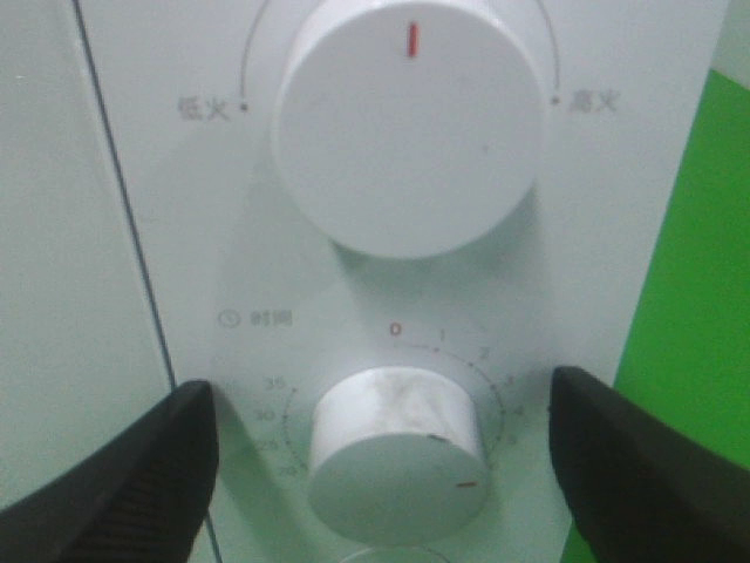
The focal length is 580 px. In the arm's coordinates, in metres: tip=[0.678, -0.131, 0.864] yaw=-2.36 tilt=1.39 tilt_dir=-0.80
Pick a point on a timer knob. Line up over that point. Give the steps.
Timer knob: at (397, 450)
Going straight down, the gripper lands at: (377, 413)
Error right in the picture: about 0.004 m
Error up in the picture: about -0.011 m
Picture right, in the arm's axes = (cos(yaw), sin(yaw)) = (cos(-2.36), sin(-2.36)) = (-0.710, -0.704)
Picture up, in the arm's axes = (-sin(yaw), cos(yaw)) = (0.704, -0.710)
Move = error right * picture right + error up * picture up = 0.004 * (-0.710, -0.704) + (-0.011) * (0.704, -0.710) = (-0.011, 0.005) m
Target = tip + move = (0.678, -0.131) + (-0.011, 0.005) = (0.667, -0.126) m
Length of the move = sqrt((-0.011)^2 + 0.005^2) = 0.012 m
Lined up to begin with (within 0.02 m)? 0.012 < 0.02, so yes
